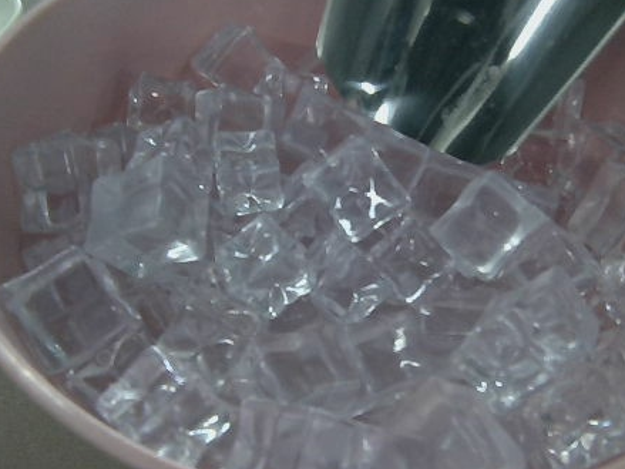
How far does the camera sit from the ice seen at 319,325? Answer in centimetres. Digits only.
16.8

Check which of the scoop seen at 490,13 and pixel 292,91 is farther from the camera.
pixel 292,91

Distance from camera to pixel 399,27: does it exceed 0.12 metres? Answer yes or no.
yes

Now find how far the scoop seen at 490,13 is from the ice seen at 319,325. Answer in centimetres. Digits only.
10.2

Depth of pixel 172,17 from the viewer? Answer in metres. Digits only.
0.228

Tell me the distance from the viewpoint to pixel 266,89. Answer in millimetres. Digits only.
228

